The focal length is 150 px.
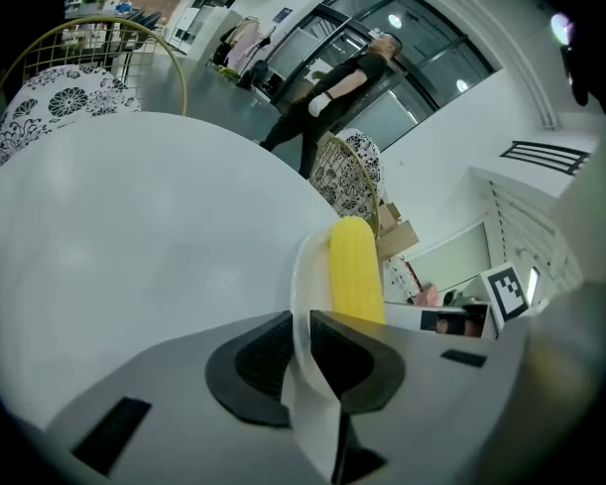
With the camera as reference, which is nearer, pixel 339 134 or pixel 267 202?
pixel 267 202

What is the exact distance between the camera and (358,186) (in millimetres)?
478

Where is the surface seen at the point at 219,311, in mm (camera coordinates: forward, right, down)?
(96, -61, 51)

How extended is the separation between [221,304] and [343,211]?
541 millimetres

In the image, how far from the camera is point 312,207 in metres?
0.246

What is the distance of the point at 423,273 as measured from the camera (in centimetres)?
324.1

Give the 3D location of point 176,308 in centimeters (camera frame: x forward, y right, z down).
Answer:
(7.6, -8.3, 4.4)

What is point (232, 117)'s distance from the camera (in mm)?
1564

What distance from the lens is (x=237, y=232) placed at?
0.135 meters

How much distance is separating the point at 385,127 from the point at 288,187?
333.2 centimetres

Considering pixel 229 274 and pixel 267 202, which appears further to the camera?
pixel 267 202

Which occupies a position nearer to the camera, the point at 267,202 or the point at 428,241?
the point at 267,202

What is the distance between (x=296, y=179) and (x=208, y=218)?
0.585 ft

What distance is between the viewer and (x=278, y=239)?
167 mm

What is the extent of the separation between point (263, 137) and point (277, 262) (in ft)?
7.580

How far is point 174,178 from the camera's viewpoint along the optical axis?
4.22 inches

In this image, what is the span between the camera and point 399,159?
2.278 meters
